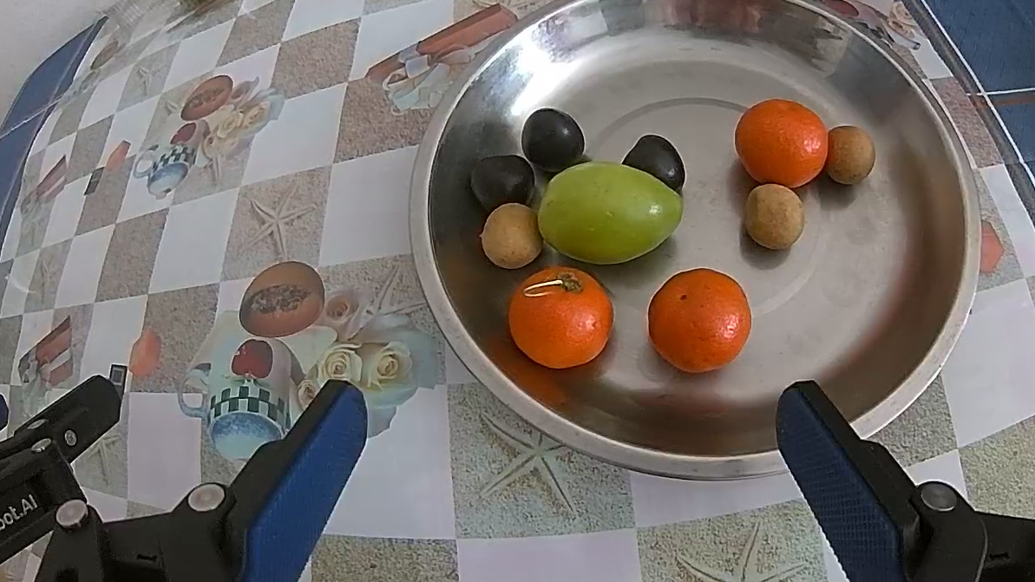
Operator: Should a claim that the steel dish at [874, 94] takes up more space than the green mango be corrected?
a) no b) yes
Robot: a) no
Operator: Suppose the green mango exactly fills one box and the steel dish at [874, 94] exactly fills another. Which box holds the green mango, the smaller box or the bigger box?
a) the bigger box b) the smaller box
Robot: b) the smaller box
